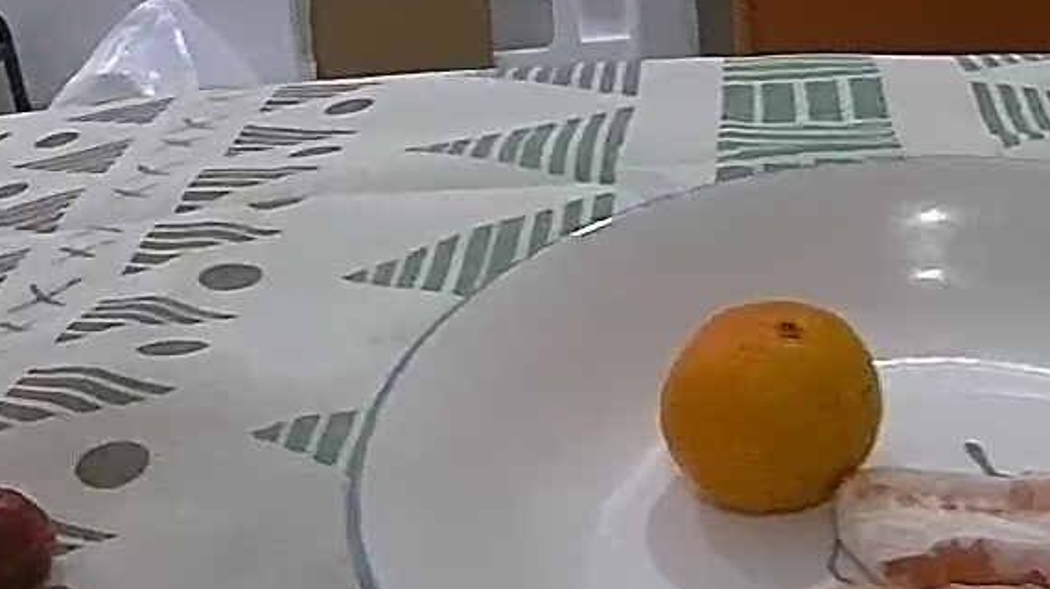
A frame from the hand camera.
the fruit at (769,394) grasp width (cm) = 4.2
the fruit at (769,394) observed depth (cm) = 25.3
